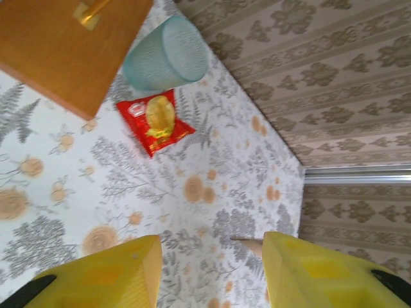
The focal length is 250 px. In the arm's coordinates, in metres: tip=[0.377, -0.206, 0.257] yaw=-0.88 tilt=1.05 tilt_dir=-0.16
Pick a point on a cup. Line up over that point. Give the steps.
Cup: pixel (165, 54)
Where the gripper would land: (16, 216)
Error right in the picture ≈ 0.091 m
Error up in the picture ≈ 0.170 m
Picture right, in the arm's axes = (cos(yaw), sin(yaw)) = (cos(-0.88), sin(-0.88)) = (0.637, -0.771)
Picture up, in the arm's axes = (-sin(yaw), cos(yaw)) = (0.771, 0.637)
Move = error right × picture right + error up × picture up = 0.091 × (0.637, -0.771) + 0.170 × (0.771, 0.637) = (0.189, 0.038) m
New position = tip + move = (0.377, -0.206) + (0.189, 0.038) = (0.566, -0.168) m
Length of the move = √(0.189² + 0.038²) = 0.193 m
Already lined up (within 0.02 m)? 0.193 ≥ 0.02, so no
